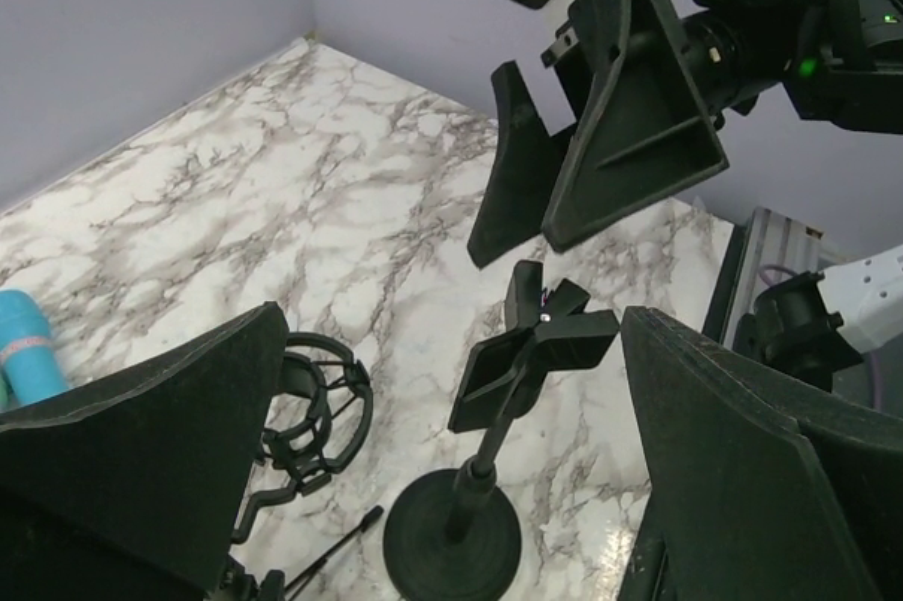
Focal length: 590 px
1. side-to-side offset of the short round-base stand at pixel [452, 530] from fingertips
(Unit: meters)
0.015 m left
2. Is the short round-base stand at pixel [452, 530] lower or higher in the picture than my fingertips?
lower
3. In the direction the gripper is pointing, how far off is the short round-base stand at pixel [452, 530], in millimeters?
36 mm
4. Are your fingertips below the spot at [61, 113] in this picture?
yes
